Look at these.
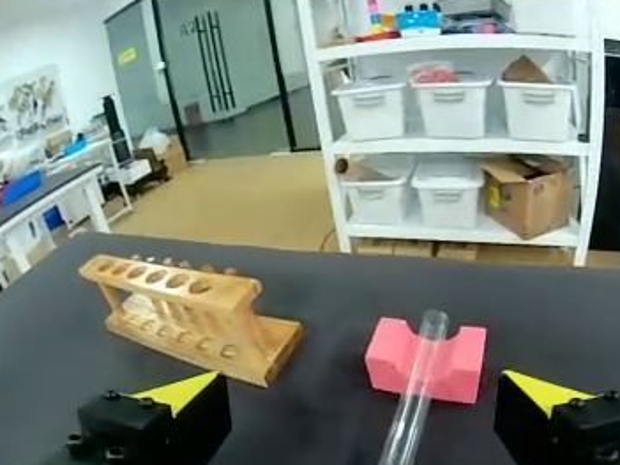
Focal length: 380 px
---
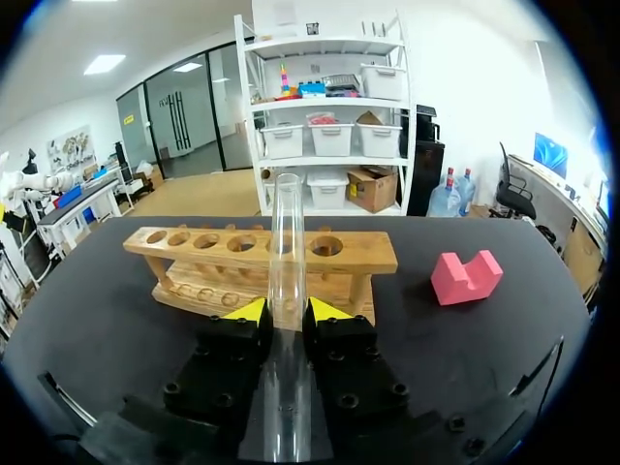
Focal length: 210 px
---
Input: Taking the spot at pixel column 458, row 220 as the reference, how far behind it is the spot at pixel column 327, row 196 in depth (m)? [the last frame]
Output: around 1.19 m
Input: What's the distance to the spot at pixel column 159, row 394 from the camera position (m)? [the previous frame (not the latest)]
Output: around 0.09 m
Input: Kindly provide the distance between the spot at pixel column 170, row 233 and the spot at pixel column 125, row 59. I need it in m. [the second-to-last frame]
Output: around 2.96 m
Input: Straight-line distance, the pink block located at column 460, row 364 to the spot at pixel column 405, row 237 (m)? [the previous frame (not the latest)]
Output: around 1.45 m
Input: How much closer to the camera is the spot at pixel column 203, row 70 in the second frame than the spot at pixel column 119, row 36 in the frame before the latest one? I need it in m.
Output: 1.60 m
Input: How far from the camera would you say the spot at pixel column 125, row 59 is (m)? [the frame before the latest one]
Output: around 3.99 m
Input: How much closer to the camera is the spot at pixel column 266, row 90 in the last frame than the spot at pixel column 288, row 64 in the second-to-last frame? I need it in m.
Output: 1.75 m
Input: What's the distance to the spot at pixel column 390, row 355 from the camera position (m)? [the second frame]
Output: around 0.13 m
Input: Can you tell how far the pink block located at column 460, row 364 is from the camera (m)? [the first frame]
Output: around 0.22 m
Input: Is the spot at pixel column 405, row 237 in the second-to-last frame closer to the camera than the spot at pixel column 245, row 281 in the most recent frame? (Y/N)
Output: N
